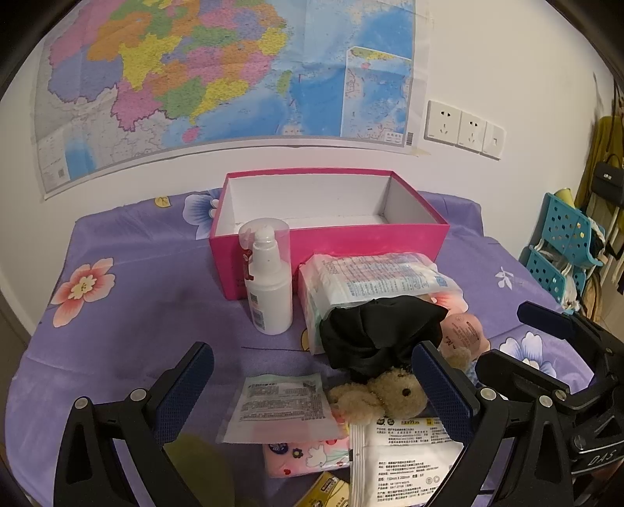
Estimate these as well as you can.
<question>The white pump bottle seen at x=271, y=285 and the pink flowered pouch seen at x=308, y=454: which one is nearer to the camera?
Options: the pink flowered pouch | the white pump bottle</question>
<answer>the pink flowered pouch</answer>
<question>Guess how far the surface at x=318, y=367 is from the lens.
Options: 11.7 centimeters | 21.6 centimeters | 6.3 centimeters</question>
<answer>21.6 centimeters</answer>
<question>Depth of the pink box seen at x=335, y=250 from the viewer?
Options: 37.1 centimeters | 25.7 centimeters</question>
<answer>25.7 centimeters</answer>
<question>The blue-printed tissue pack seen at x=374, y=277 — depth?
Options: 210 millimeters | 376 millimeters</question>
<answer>210 millimeters</answer>
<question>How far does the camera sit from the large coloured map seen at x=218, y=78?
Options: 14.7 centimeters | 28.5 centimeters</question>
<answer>28.5 centimeters</answer>
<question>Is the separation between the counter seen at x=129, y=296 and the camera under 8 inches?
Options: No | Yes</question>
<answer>No</answer>
